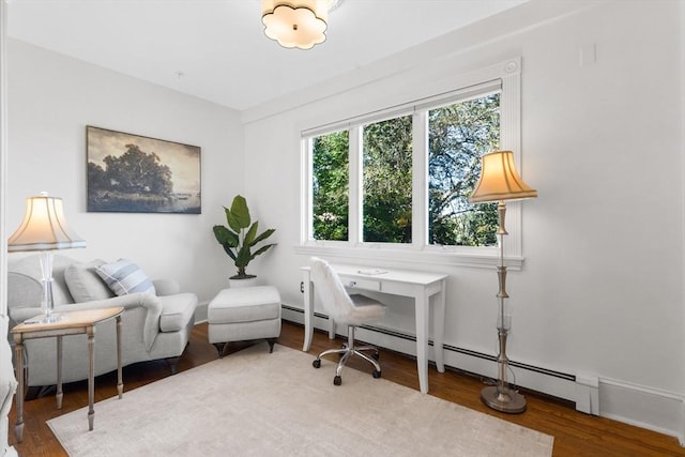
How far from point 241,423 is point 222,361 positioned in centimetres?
97

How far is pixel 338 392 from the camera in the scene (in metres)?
2.21

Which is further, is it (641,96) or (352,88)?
(352,88)

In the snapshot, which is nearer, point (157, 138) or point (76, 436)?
point (76, 436)

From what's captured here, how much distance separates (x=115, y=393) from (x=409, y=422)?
6.70ft

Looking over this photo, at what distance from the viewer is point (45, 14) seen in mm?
2307

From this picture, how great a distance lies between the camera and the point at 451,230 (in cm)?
270

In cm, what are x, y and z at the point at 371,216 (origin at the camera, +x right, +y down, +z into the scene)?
(30, -12, 323)

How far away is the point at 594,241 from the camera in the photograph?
78.5 inches

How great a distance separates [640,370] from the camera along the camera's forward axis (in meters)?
1.85

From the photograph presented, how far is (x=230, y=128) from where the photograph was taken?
4227 millimetres

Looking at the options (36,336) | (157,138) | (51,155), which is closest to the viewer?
(36,336)

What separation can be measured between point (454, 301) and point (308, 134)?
2362 millimetres

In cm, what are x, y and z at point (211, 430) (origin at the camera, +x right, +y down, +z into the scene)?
(-76, 117, 181)

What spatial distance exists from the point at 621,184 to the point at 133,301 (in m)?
3.37

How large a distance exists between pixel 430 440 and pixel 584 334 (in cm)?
122

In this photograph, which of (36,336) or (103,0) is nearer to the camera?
(36,336)

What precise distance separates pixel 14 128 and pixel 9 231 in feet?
2.80

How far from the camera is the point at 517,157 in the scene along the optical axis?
2.26m

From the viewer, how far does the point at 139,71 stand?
3182 millimetres

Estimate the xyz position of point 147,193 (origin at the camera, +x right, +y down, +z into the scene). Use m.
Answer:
(-2.11, -0.38, 3.39)

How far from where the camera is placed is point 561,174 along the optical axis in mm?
2100

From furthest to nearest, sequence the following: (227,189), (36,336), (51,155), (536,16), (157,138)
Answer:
(227,189)
(157,138)
(51,155)
(536,16)
(36,336)
